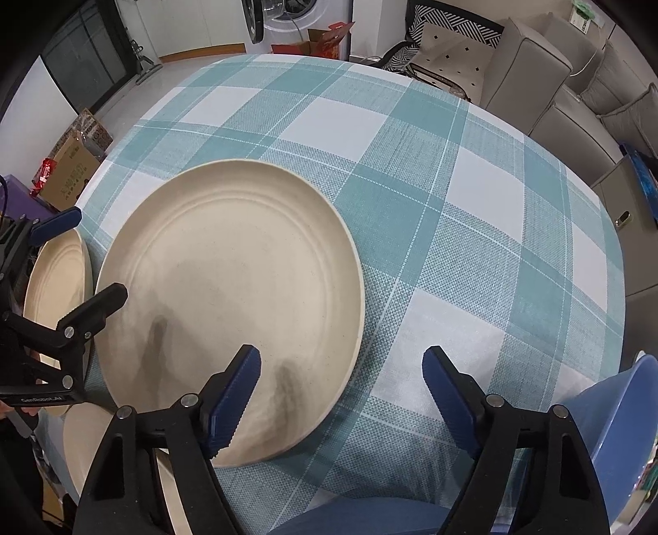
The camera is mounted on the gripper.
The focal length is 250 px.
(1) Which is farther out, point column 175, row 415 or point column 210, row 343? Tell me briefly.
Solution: Looks like point column 210, row 343.
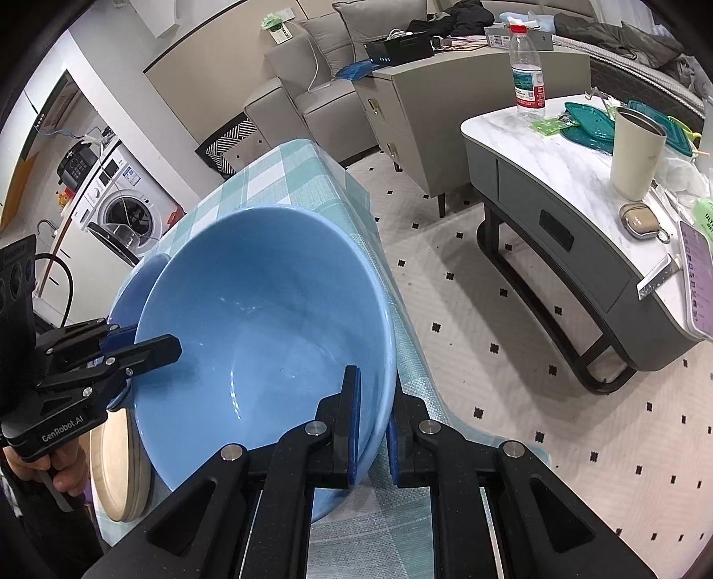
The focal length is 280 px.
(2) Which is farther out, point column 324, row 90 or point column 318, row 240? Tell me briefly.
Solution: Looks like point column 324, row 90.
